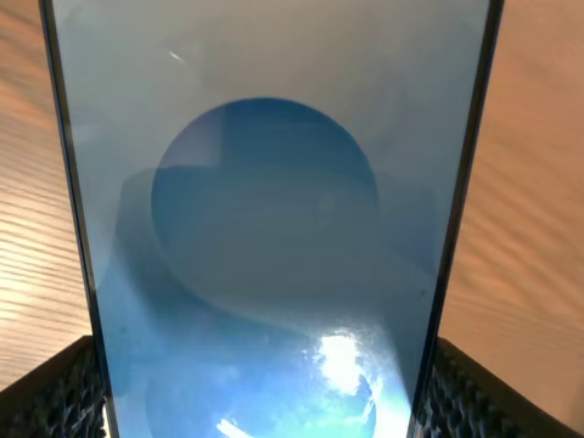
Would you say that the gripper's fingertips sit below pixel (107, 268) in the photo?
Yes.

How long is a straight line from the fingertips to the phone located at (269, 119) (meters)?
Looks like 0.056m.

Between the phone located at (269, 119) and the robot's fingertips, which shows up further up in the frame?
The phone located at (269, 119) is further up in the frame.

